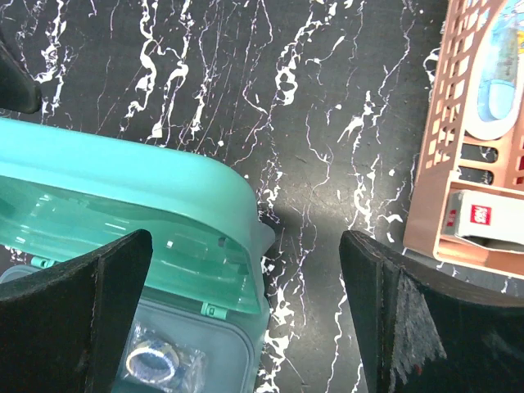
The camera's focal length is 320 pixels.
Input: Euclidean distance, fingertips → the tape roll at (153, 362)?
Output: Roughly 160 millimeters.
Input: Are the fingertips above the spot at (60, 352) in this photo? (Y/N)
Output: Y.
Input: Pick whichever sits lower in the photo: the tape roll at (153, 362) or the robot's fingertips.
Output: The tape roll at (153, 362).
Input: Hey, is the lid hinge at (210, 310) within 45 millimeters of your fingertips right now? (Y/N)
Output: N.
